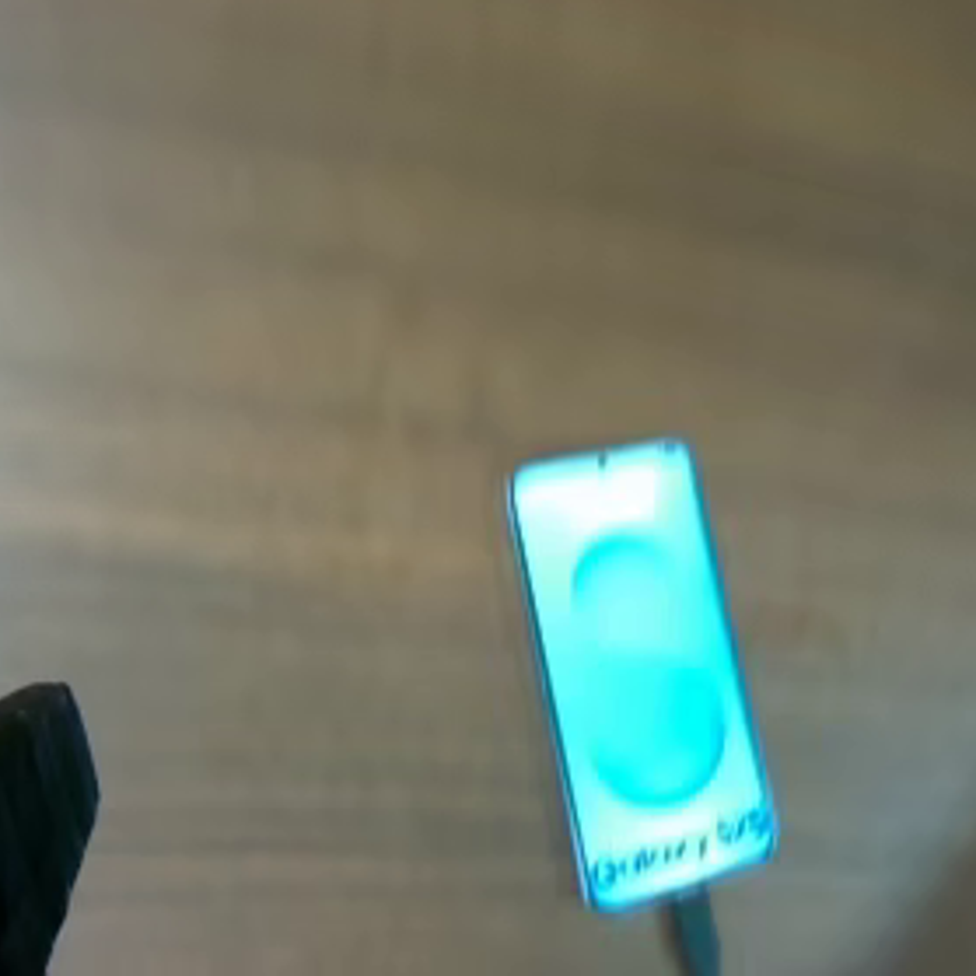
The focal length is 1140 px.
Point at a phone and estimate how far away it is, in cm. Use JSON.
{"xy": [666, 785], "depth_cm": 38.0}
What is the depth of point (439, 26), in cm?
42.8
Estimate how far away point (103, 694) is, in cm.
33.0
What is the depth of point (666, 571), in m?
0.397
